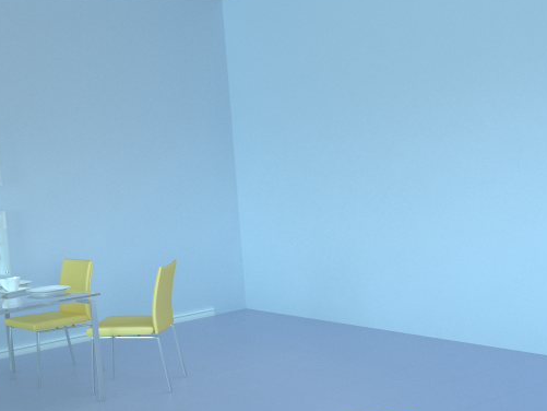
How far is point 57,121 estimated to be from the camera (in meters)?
6.86

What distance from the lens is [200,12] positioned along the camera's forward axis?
302 inches

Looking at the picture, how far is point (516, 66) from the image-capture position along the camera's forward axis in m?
5.63

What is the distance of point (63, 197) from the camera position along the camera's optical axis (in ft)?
22.6

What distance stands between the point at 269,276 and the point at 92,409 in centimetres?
284

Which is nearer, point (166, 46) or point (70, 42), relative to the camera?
point (70, 42)

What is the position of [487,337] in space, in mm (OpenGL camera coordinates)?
(1284, -796, -5919)

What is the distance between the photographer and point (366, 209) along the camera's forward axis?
668cm

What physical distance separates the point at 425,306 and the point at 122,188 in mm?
2412

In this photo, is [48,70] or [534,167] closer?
[534,167]

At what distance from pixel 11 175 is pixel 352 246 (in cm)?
243

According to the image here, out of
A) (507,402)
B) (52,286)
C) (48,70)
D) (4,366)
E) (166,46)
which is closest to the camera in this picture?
(507,402)

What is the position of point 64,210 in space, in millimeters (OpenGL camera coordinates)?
(-1502, -34, -6893)

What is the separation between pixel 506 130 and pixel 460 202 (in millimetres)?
553

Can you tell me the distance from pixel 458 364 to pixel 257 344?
1474mm

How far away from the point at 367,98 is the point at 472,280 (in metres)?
1.43

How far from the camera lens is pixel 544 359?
5.50 metres

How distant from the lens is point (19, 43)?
21.9 ft

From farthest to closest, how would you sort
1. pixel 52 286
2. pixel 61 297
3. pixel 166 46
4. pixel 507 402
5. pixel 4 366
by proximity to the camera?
pixel 166 46, pixel 4 366, pixel 52 286, pixel 61 297, pixel 507 402

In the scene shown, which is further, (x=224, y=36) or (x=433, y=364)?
(x=224, y=36)

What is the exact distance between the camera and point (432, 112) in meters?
6.12

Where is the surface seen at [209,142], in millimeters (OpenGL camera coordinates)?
(-514, 497, -7717)

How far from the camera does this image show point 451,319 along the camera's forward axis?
20.2ft
